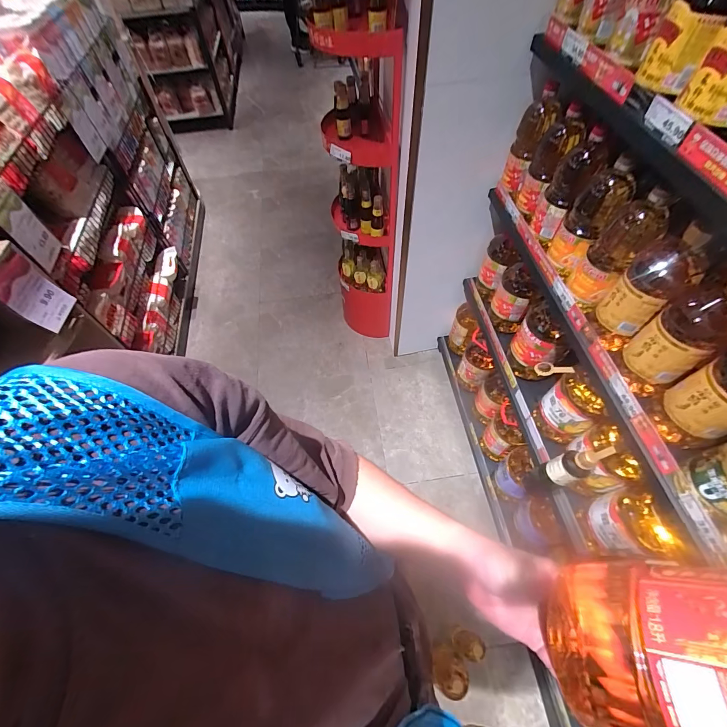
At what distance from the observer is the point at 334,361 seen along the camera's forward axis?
1868 millimetres

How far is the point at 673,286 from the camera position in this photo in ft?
1.98

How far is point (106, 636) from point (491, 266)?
131.4 cm

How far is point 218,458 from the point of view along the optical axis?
0.26m

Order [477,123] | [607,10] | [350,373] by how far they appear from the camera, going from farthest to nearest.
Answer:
[350,373]
[477,123]
[607,10]

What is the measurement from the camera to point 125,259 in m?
1.57

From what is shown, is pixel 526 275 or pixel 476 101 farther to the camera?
pixel 526 275

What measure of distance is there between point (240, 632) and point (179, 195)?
2.60 metres

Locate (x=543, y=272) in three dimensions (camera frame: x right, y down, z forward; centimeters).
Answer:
(46.1, -23.1, 88.8)

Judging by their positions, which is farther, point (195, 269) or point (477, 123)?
point (195, 269)

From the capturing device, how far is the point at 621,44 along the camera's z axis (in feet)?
1.91

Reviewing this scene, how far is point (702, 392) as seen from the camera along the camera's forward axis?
567mm

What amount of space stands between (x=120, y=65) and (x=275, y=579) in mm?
2714

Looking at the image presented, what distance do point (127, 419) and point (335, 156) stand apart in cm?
117.5

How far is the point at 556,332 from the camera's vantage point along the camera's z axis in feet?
3.21

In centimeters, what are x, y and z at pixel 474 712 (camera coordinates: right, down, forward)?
(35.9, 113.0, 112.6)

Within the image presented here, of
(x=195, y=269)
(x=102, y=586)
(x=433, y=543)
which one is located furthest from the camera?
(x=195, y=269)

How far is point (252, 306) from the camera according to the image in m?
2.08

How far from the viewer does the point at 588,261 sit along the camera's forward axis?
768 millimetres

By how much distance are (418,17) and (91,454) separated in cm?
87.5

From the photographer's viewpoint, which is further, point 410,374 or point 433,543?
point 410,374

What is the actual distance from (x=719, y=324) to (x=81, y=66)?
7.814 feet

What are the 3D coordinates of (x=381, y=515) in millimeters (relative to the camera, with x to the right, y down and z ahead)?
(22, 179, 409)
